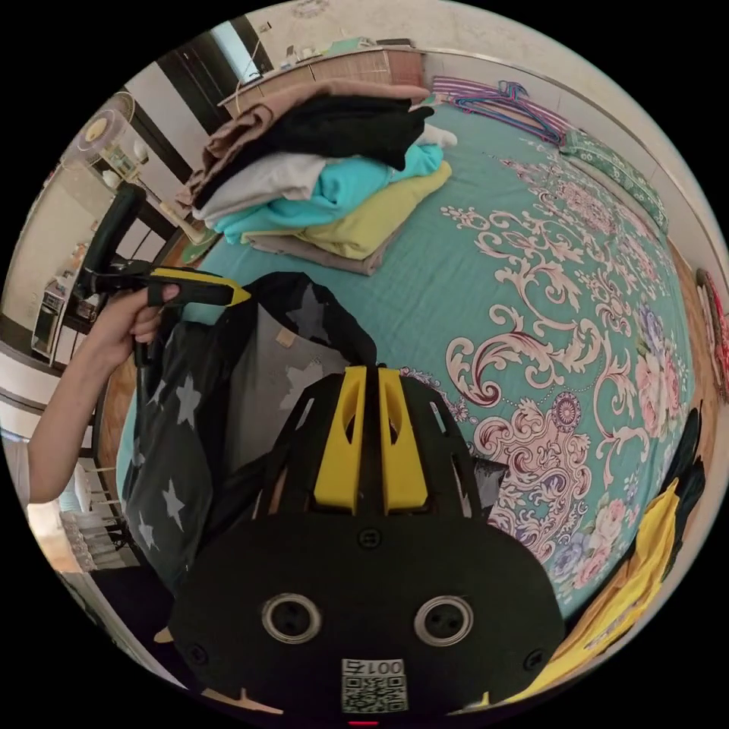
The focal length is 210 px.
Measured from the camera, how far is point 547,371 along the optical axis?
225mm

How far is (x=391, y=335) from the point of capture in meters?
0.272

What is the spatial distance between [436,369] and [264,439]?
24.0 centimetres

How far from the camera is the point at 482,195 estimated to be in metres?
0.309

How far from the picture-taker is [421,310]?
0.900ft

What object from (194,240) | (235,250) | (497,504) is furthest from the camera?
(194,240)

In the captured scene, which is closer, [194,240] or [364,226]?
[364,226]

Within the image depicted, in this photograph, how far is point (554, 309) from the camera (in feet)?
0.789

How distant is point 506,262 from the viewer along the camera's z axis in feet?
0.887

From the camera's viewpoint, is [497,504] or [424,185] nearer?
[497,504]

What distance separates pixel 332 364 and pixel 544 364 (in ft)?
0.939

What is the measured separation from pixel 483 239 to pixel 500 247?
0.031 m

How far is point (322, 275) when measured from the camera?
1.032 ft

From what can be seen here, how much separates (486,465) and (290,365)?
269 mm

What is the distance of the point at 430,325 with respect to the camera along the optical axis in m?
0.267

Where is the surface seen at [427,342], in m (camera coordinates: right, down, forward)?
(0.076, -0.035, 0.263)

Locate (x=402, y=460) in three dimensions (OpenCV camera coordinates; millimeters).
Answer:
(12, 31, 69)

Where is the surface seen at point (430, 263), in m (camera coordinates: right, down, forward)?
(0.095, -0.162, 0.289)

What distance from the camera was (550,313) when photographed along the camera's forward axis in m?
0.240

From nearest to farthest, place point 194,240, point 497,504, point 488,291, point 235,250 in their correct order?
point 497,504 < point 488,291 < point 235,250 < point 194,240

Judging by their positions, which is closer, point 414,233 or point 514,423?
point 514,423

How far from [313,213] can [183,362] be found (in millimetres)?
314

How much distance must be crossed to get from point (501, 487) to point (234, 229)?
0.557m
